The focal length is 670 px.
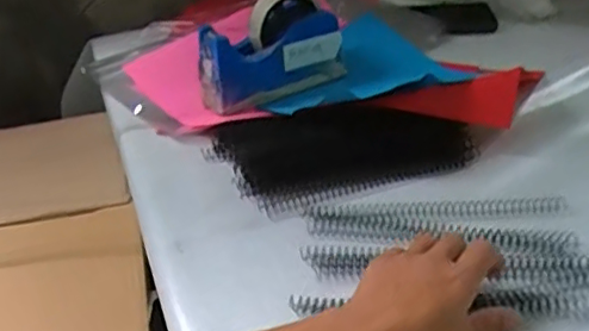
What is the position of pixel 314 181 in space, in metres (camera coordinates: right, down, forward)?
(0.018, 0.014, 0.604)

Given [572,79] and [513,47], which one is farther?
[513,47]

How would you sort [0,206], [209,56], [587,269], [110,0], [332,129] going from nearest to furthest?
[587,269], [332,129], [209,56], [0,206], [110,0]

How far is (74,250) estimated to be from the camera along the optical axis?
2.348ft

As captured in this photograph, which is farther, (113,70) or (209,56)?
(113,70)

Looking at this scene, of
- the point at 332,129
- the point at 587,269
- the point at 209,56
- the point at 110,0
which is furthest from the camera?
the point at 110,0

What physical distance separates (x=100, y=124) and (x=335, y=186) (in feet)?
1.377

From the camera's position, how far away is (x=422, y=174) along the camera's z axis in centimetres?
61.8

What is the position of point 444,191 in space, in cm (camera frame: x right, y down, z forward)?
(13.4, 2.3, 60.7)

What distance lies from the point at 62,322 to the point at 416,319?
487 mm

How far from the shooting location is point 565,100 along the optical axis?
27.60 inches

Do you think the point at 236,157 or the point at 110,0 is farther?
the point at 110,0

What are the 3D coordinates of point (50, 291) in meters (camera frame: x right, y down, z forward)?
(-0.265, 0.137, 0.733)

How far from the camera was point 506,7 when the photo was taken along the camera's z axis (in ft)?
3.018

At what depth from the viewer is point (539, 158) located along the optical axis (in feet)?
2.037

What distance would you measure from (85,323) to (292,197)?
0.332 meters

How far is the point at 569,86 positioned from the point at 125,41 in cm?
56.3

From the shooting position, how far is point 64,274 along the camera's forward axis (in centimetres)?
72.3

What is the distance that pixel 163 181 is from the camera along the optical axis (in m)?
0.654

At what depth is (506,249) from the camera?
0.526 metres

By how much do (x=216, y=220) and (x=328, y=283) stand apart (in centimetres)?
12.4

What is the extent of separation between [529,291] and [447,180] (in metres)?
0.150

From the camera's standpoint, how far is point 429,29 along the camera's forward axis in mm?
866
